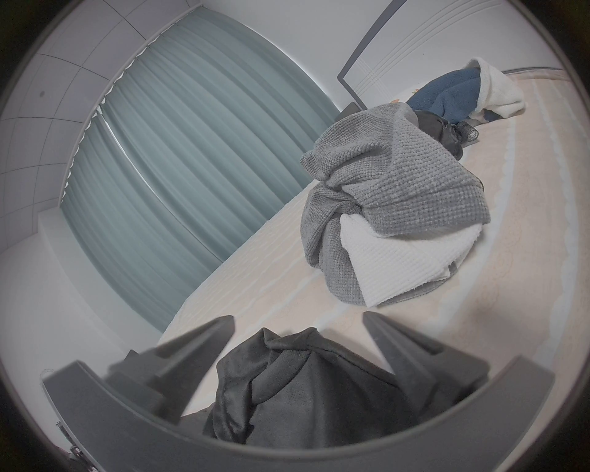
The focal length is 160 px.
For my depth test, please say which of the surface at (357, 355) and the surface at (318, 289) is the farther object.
The surface at (318, 289)
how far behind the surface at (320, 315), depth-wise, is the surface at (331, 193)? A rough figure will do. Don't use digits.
Thirty-three millimetres
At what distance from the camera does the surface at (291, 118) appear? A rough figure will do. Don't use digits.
One thousand one hundred forty millimetres
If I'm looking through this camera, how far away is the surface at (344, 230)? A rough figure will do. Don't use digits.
One hundred forty-eight millimetres
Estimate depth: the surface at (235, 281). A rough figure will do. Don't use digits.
Four hundred sixty-five millimetres
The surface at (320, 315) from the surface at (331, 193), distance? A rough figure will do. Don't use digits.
One hundred thirty-seven millimetres
